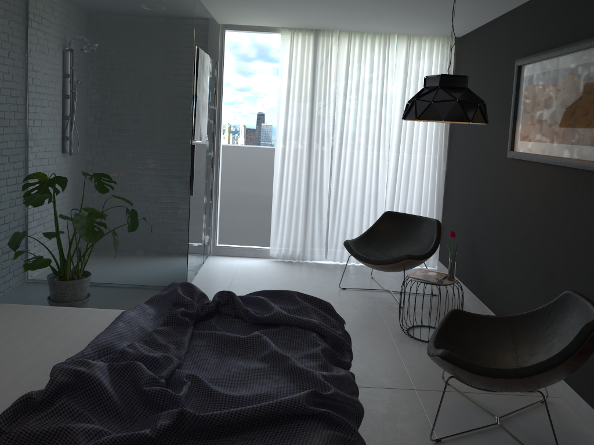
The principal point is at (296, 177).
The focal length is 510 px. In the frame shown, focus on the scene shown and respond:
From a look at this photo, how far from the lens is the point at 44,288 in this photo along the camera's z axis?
4.31 metres

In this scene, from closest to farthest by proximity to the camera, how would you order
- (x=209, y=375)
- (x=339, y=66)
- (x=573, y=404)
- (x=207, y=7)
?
(x=209, y=375) < (x=573, y=404) < (x=207, y=7) < (x=339, y=66)

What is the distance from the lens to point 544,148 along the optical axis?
3341 mm

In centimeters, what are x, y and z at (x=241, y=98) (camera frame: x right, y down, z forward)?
(-60, -85, 555)

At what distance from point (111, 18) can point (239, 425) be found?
3.60 m

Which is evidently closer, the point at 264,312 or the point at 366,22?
the point at 264,312

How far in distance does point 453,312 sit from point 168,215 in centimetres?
251

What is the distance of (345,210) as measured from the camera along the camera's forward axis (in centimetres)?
555

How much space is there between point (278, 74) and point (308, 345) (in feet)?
12.5

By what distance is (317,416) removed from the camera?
5.63 feet

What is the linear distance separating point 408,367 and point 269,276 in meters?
2.04

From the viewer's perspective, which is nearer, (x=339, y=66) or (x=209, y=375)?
(x=209, y=375)

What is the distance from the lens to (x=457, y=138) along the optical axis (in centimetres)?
517

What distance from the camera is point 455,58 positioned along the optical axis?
5.39 m

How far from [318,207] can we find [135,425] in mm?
3951

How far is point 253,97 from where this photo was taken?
5.55 m

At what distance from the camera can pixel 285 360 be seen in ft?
6.60

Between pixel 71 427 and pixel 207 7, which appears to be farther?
pixel 207 7

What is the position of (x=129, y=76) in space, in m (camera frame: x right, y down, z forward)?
(-1.41, -0.84, 4.29)

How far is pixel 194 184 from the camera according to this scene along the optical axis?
447 cm

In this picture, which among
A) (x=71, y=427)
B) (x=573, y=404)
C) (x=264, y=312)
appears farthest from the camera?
(x=573, y=404)

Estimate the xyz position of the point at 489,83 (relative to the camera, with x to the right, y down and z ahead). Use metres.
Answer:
(1.65, -0.80, 4.40)

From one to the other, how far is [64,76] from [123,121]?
0.61 metres
